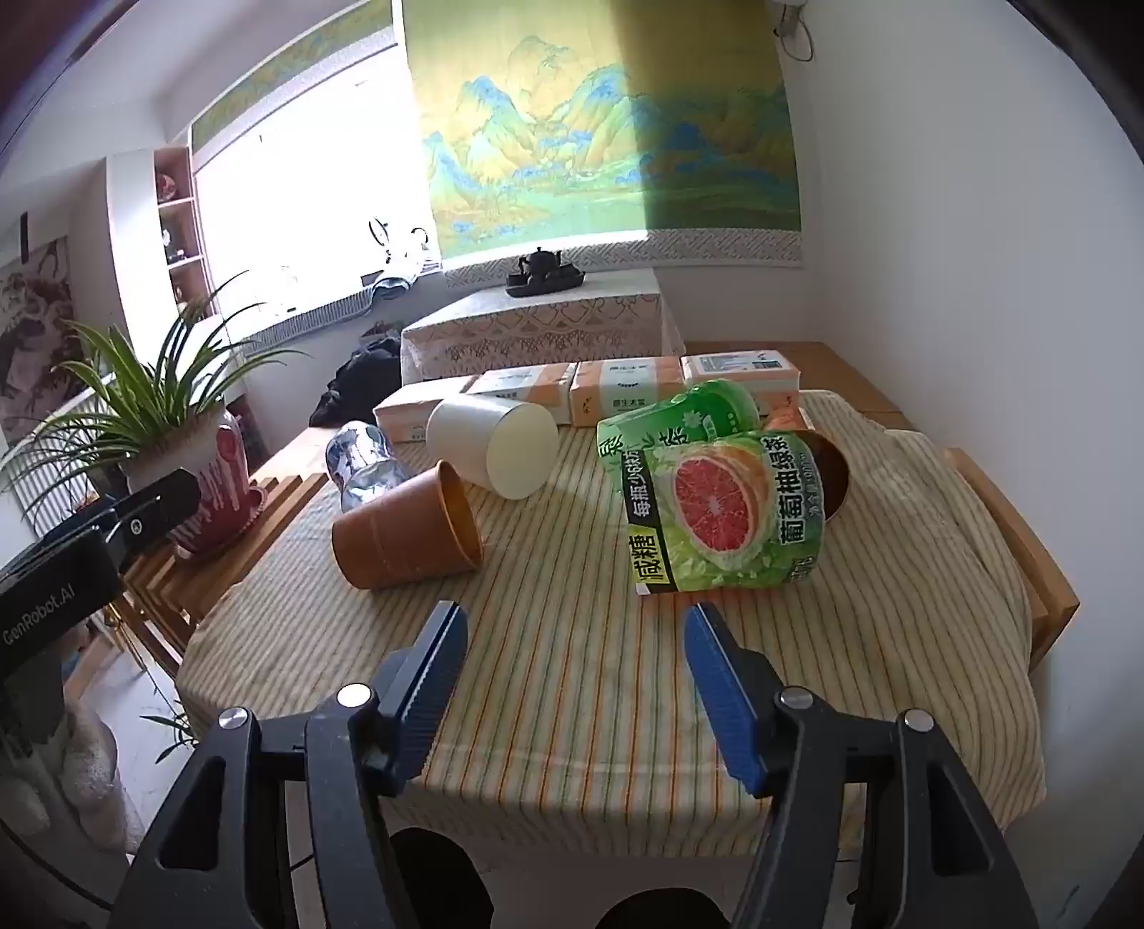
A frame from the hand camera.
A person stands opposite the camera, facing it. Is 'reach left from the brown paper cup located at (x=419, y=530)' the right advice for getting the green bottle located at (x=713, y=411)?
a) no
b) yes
b
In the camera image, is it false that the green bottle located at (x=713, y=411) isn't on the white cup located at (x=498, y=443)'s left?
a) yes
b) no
b
